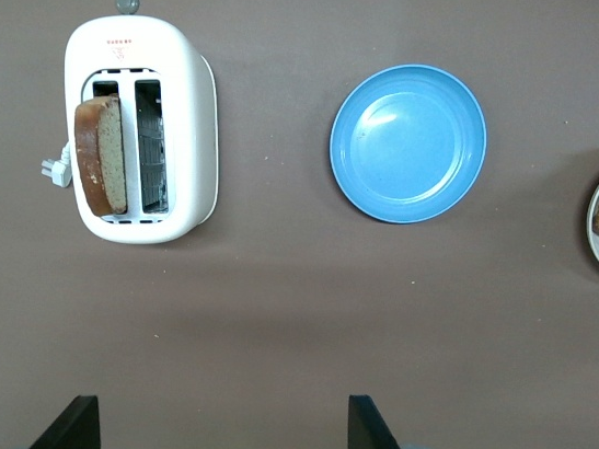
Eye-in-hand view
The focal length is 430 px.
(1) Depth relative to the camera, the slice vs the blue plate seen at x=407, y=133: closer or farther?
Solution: closer
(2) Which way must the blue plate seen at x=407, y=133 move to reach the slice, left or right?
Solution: left
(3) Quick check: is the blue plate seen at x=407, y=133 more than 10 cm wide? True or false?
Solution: true
